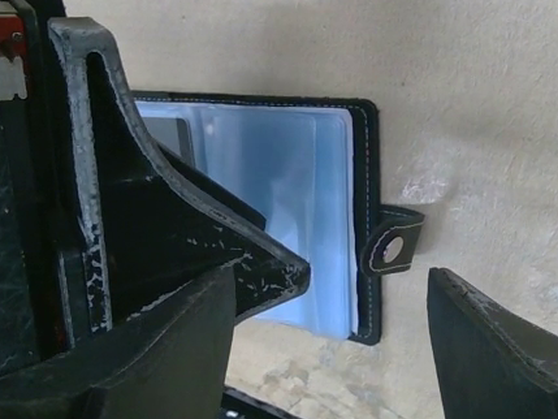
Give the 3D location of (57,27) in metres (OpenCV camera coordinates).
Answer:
(-0.046, -0.038, 0.121)

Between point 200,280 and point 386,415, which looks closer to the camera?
point 200,280

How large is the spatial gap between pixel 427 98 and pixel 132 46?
0.479 feet

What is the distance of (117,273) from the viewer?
0.160 metres

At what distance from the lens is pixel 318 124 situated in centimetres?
21.7

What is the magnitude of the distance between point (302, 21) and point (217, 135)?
0.062 m

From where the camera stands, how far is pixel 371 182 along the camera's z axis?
215 mm

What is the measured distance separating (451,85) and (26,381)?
162 millimetres

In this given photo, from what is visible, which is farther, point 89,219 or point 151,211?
point 151,211

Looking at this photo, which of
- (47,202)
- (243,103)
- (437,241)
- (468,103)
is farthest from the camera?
(243,103)

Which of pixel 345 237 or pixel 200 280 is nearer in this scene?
pixel 200 280

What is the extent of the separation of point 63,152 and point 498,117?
0.135 metres

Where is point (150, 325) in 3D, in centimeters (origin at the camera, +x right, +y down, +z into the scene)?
(-2.2, 2.0, 10.1)

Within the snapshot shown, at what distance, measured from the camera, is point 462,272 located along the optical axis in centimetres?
21.1

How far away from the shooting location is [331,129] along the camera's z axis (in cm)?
21.4

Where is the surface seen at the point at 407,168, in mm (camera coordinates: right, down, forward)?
(49, -16, 210)

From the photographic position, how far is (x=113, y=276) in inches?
6.29

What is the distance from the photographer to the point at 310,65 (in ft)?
0.721

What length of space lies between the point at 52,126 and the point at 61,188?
0.015 m

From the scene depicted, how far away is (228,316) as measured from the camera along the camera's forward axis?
0.456 feet

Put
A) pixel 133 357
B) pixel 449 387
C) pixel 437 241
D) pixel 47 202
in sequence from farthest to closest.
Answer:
pixel 437 241
pixel 47 202
pixel 449 387
pixel 133 357

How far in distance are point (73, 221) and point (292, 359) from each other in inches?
6.32

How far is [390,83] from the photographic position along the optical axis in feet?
0.667
